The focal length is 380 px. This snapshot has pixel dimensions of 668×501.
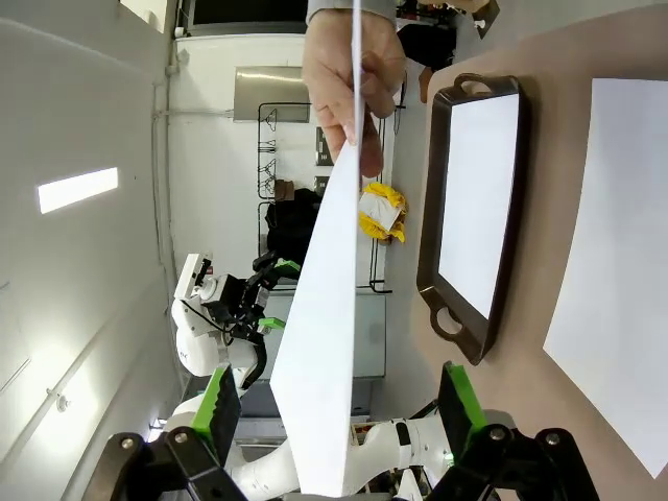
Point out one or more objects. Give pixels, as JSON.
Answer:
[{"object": "sheet", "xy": [326, 346]}]

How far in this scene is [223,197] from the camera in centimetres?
404.9

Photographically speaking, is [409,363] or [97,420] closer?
[97,420]

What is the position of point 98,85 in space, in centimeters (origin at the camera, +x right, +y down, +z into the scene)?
(-181.1, -134.4, 222.5)

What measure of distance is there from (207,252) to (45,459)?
304.3cm

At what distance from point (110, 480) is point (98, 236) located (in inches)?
119.50

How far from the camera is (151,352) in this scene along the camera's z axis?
355.1cm

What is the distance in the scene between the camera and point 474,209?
539mm

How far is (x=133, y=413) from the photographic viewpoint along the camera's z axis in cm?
289.7

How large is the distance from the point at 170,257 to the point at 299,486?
3907 mm

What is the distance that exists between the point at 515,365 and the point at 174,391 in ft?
15.230

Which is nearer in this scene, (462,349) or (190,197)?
(462,349)

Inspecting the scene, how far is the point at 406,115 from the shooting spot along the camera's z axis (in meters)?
3.634

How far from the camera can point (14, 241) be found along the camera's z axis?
1489mm

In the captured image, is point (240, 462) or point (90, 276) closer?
point (240, 462)

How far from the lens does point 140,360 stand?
3203 mm

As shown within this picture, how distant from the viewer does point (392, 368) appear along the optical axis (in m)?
4.251

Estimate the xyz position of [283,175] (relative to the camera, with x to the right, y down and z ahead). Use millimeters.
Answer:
(-587, -941, 4016)
